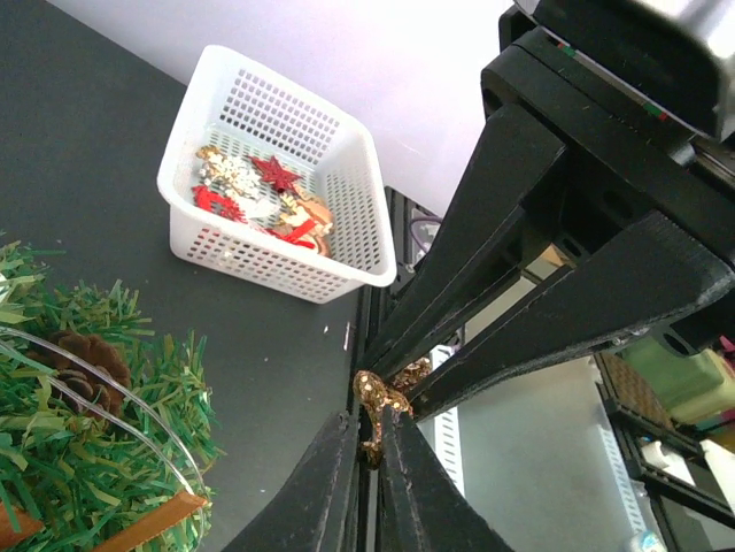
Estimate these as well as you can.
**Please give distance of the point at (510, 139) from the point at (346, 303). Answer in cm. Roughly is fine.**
50

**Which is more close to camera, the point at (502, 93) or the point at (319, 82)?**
point at (502, 93)

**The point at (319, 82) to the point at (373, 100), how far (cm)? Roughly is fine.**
9

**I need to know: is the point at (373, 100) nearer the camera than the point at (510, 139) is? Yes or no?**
no

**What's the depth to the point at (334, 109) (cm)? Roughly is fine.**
69

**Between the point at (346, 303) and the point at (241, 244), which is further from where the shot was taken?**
point at (346, 303)

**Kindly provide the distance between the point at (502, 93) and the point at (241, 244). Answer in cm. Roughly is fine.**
37

